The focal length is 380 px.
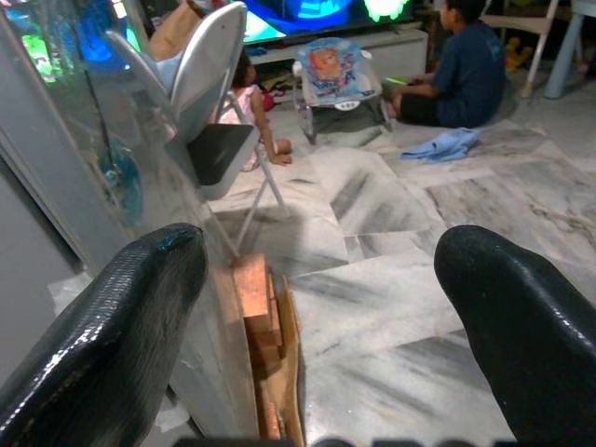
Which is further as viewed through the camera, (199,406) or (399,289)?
(399,289)

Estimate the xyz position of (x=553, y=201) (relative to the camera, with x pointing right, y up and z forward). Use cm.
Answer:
(87.0, 7.1, 128.9)

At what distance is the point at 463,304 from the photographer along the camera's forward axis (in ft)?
0.304

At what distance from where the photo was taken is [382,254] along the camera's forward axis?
1180 mm

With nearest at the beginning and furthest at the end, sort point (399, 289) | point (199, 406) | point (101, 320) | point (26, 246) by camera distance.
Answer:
point (101, 320), point (26, 246), point (199, 406), point (399, 289)

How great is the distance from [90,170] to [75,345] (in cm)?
21.3

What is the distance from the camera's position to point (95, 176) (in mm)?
243

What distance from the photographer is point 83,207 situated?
23.5 cm

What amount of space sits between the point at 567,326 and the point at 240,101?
160.8 cm

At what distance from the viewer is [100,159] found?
26.1cm

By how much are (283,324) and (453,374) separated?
0.423m

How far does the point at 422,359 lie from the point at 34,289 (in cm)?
85.0

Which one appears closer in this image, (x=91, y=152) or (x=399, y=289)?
(x=91, y=152)

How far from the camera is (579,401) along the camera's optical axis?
0.058 meters

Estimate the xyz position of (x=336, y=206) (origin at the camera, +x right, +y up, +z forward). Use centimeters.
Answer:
(13.4, 5.9, 139.7)

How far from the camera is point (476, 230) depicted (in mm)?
92

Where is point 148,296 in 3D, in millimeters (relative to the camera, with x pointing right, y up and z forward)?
(-27, -13, 67)

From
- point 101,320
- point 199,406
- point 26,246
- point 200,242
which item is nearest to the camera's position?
point 101,320

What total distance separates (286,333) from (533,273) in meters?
0.923

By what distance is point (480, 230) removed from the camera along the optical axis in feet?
0.300

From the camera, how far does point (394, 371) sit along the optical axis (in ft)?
2.918

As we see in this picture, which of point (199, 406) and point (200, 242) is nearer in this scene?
point (200, 242)

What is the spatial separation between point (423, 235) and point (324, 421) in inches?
26.29
